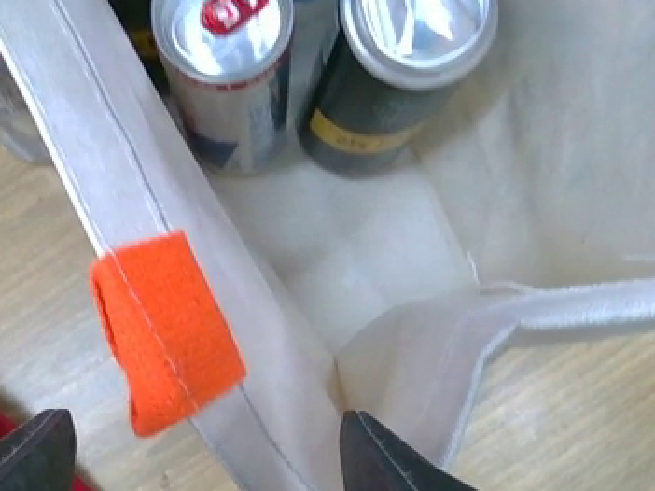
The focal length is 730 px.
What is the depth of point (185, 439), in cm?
39.1
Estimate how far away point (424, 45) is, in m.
0.25
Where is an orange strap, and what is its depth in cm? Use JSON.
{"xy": [167, 331], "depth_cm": 15.2}
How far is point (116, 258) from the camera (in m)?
0.15
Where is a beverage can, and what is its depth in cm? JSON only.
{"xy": [221, 0], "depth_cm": 26.3}
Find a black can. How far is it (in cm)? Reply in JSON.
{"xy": [411, 36], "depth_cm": 24.6}
